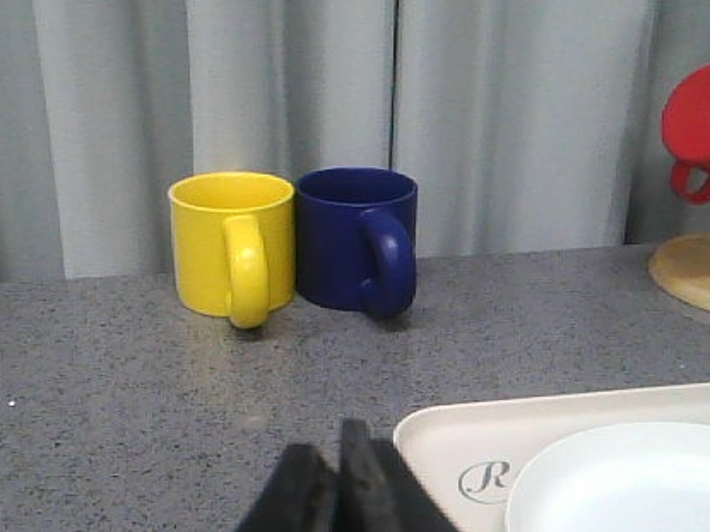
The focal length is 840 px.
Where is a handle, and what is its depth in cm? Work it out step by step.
Pixel: (248, 271)
Edges: (245, 216), (248, 327)
Apparent size = sqrt((248 - 245)^2 + (327 - 216)^2) = 111 px
Actual size: about 7.3 cm
Depth = focal length * actual size / apparent size = 840 * 7.3 / 111 = 55.2 cm
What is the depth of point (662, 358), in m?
0.536
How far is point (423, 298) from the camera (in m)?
0.618
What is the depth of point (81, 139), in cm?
61.0
